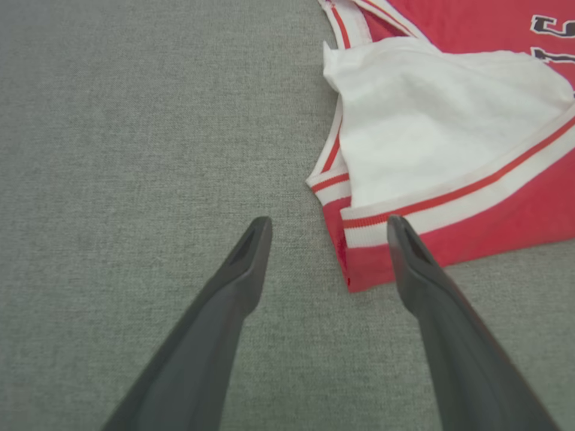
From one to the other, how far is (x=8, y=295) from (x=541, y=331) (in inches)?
9.70

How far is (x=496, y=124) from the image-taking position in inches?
5.38

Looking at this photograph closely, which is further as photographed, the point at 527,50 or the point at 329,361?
the point at 527,50

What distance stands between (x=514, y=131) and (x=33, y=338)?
0.247 m

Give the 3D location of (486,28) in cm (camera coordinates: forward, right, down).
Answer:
(17.8, 13.5, -12.8)

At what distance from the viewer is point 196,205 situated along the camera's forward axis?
15.0 centimetres

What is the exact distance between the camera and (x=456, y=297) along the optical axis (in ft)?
0.223

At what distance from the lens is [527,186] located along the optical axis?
12.6 cm

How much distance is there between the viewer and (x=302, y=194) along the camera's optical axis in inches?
5.82

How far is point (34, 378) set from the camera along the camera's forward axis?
0.432ft

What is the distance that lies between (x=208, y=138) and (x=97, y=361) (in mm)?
116

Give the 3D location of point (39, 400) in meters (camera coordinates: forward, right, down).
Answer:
(0.130, -0.105, 0.078)

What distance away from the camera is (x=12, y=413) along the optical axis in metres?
0.128

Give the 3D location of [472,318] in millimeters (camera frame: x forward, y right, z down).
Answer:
(63, 42, 24)

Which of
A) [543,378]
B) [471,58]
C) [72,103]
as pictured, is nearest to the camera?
[543,378]

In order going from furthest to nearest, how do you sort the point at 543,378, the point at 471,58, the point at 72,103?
the point at 72,103, the point at 471,58, the point at 543,378

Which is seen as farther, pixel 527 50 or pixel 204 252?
pixel 527 50

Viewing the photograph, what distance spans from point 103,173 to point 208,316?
0.125 m

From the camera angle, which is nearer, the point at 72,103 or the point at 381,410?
the point at 381,410

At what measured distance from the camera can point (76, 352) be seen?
134 millimetres

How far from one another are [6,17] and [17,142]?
14.1 centimetres

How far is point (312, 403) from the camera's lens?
0.125m

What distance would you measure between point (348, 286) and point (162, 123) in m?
0.133
